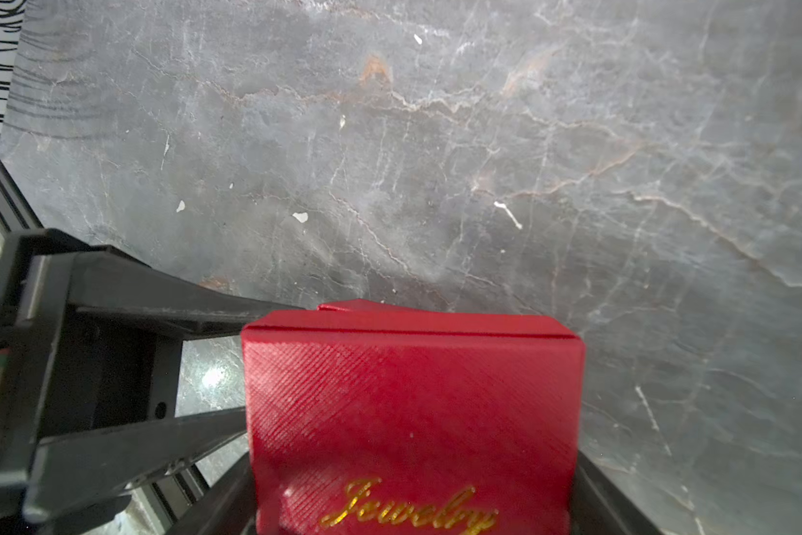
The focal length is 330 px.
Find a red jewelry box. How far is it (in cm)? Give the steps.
Pixel: (413, 413)
Opposite edges: (249, 434), (576, 434)
Size in pixels = 576 - 249 = 327 px
Actual size ≈ 8.0 cm
Distance = focal length × actual size / size in pixels = 330 × 8.0 / 327 = 8.1 cm
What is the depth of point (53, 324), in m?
0.11
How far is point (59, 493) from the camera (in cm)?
9.5
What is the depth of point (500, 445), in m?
0.08
